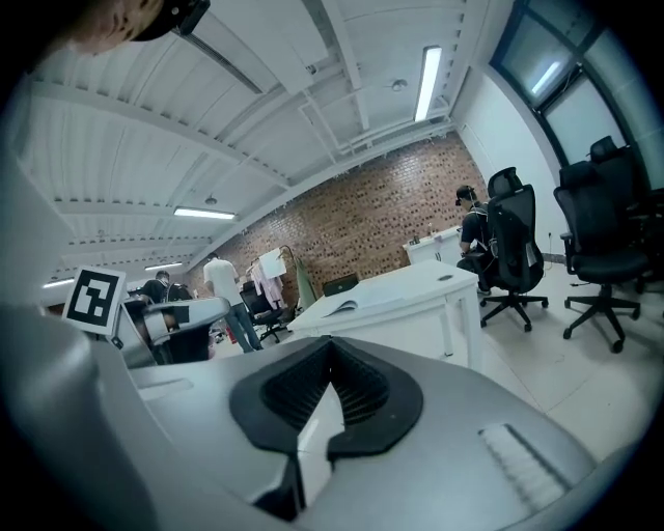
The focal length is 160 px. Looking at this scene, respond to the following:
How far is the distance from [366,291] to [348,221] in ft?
6.989

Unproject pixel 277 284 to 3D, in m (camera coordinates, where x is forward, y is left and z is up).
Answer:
(3.032, 1.101, -0.497)

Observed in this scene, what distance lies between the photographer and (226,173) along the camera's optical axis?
6.400ft

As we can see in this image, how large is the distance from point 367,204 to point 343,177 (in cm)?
68.9

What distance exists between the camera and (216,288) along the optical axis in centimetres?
192.6

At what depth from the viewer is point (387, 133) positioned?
2029mm

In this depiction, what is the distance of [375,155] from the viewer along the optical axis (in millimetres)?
2410

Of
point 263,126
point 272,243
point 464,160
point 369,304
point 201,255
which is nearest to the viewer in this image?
point 369,304

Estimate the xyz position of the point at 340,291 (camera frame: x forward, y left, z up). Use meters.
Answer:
(0.992, -0.055, -0.206)

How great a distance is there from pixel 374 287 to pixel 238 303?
2.069 meters

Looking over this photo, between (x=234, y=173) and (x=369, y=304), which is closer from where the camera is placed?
(x=369, y=304)

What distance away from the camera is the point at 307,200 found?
115.84 inches

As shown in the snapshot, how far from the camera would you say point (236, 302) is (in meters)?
2.018

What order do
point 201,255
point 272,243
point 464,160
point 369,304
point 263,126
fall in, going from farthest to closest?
point 201,255
point 272,243
point 464,160
point 263,126
point 369,304

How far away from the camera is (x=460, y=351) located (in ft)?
2.896

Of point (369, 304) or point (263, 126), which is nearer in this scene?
point (369, 304)

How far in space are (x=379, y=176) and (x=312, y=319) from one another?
2666 mm

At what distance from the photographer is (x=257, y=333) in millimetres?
2994

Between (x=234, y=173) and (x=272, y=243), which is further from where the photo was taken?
(x=272, y=243)

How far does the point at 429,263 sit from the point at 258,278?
2837mm

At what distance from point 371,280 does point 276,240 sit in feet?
9.001

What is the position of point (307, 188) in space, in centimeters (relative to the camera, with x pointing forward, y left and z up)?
(290.5, 48.4, 141.7)

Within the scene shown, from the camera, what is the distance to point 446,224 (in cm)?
221.3
